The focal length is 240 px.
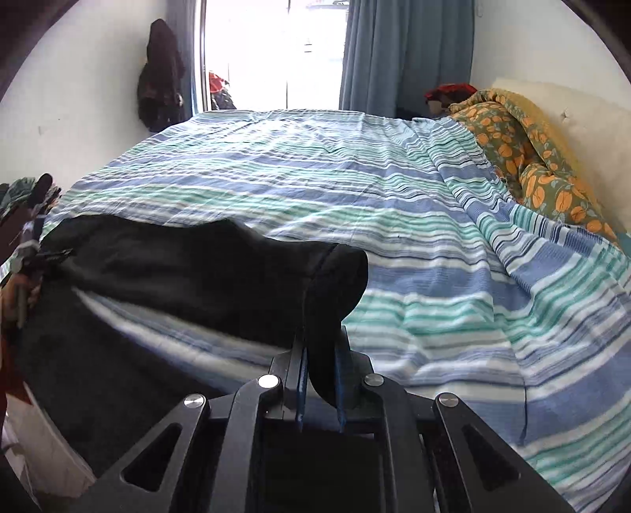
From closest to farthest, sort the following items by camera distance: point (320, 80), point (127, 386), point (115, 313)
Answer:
1. point (127, 386)
2. point (115, 313)
3. point (320, 80)

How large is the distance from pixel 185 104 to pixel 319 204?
273.7 cm

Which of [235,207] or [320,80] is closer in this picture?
[235,207]

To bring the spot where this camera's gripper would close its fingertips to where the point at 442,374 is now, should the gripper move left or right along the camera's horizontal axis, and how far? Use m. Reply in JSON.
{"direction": "right", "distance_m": 0.109}

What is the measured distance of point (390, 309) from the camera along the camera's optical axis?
10.03 inches

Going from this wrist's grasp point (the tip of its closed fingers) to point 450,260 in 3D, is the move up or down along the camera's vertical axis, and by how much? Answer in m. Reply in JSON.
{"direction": "up", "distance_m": 0.052}

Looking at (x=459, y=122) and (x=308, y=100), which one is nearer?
(x=459, y=122)

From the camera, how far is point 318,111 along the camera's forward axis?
122.6 cm

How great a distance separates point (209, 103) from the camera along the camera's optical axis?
7.556 feet

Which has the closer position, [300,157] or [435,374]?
[435,374]

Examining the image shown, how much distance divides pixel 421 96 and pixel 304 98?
122.6 centimetres

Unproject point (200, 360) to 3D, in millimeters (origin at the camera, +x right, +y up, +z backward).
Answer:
(-110, -82, -195)

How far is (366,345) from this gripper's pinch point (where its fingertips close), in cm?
9.4

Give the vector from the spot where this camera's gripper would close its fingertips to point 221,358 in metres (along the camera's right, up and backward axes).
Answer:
(-0.091, -0.042, -0.069)

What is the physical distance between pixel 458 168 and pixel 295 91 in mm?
2409

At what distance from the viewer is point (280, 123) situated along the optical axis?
3.381 feet

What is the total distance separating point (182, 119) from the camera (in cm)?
199.6

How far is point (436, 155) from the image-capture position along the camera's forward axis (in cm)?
59.1

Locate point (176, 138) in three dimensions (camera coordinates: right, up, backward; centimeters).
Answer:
(-69.1, 64.1, -89.2)

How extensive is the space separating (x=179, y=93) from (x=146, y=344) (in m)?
2.81

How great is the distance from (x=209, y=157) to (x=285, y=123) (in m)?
0.57

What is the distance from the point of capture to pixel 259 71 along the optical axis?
210.3 cm

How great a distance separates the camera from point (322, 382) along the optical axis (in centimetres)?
10.3

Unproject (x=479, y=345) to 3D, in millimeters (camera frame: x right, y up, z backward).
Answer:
(162, -75, -198)

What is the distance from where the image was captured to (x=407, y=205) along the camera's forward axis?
1.403 ft

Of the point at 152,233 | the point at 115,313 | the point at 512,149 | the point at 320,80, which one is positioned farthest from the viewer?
the point at 320,80
